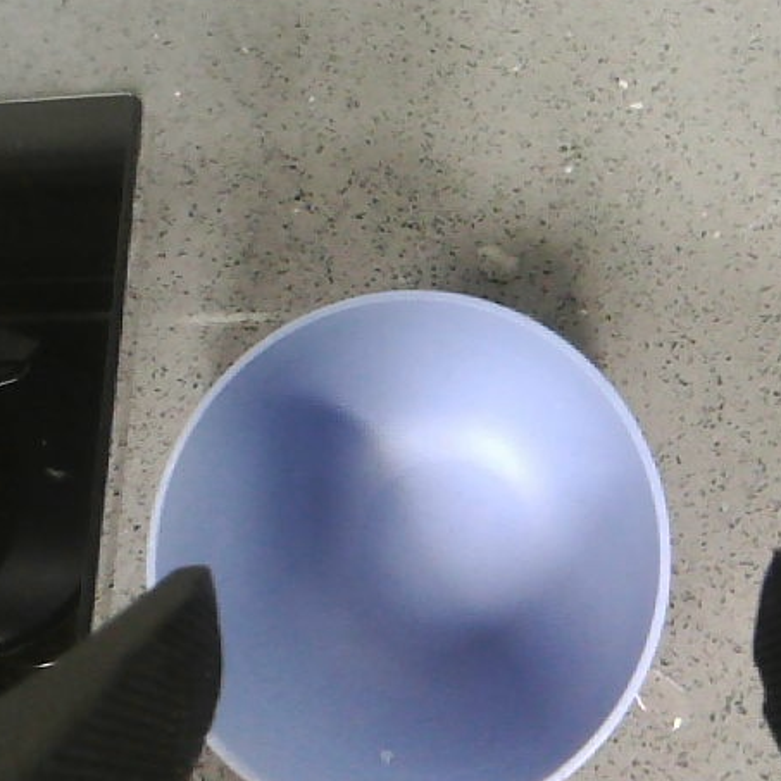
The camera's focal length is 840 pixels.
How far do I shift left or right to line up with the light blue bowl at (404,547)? left: 3.1 centimetres
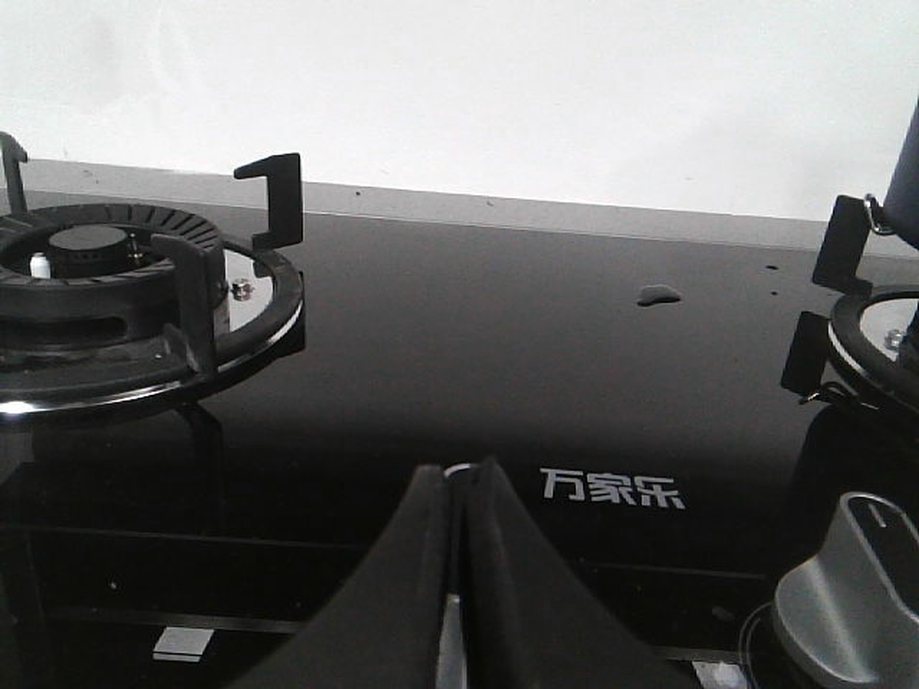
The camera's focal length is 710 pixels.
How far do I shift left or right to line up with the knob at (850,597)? right: 9.8 centimetres
